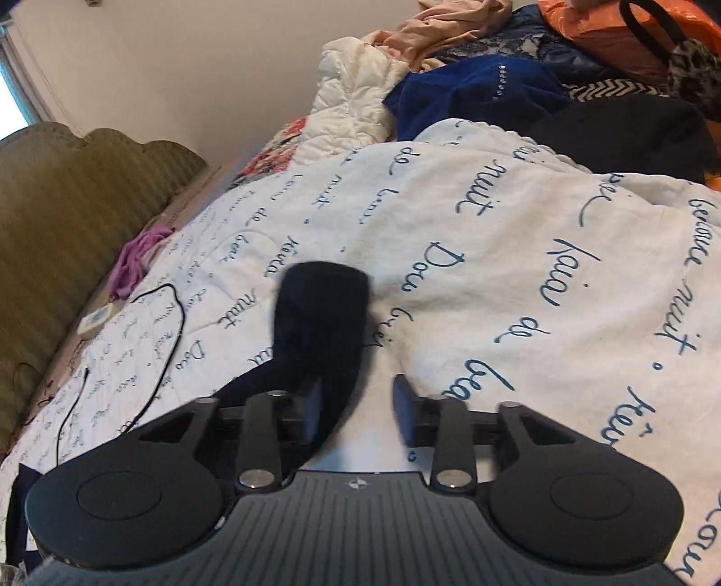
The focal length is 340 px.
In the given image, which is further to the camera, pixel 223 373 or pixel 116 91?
pixel 116 91

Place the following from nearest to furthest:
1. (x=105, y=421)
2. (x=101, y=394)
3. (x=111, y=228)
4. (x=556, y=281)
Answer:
(x=556, y=281) < (x=105, y=421) < (x=101, y=394) < (x=111, y=228)

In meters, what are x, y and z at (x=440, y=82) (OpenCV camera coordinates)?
(0.088, -0.228, 0.287)

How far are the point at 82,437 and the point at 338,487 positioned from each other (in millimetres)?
347

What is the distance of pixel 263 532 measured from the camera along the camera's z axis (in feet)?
0.139

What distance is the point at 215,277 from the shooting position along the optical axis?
24.8 cm

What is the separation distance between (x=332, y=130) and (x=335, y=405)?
0.365 meters

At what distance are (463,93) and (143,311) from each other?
41.3cm

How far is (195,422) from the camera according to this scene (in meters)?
0.074

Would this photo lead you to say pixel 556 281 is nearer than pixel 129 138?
Yes

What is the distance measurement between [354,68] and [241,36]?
139.2cm

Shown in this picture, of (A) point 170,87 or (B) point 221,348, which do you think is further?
(A) point 170,87

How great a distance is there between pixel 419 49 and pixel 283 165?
0.368 metres

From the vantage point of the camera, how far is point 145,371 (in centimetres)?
23.7

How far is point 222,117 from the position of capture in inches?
58.23

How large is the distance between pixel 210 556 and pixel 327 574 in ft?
0.057

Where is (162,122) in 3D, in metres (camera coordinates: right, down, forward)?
(-1.082, -1.006, 1.454)

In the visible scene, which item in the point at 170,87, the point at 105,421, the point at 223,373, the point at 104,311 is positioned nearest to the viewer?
the point at 223,373

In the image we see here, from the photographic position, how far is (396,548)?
4.0 cm

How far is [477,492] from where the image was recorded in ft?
0.176

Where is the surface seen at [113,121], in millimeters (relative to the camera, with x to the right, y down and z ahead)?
(-1201, -899, 1153)

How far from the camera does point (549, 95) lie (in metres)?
0.234

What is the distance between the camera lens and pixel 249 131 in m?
1.526
